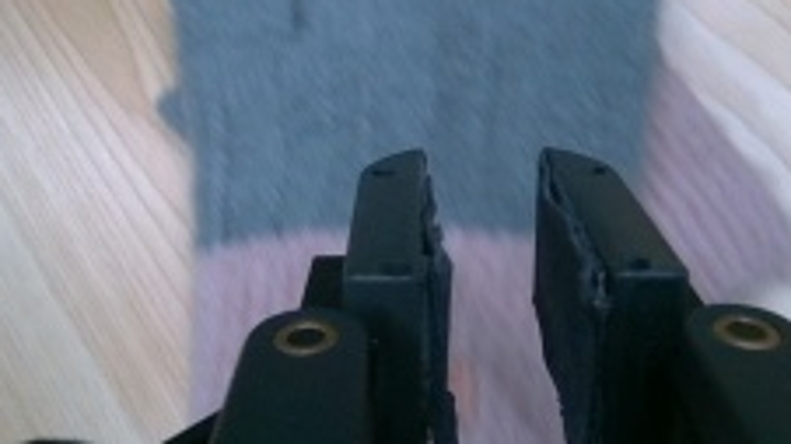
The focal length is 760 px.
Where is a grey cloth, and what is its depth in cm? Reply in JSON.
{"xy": [439, 29], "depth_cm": 17.3}
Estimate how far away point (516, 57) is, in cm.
17.1
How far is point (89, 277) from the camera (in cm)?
17.1
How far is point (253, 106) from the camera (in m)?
0.172
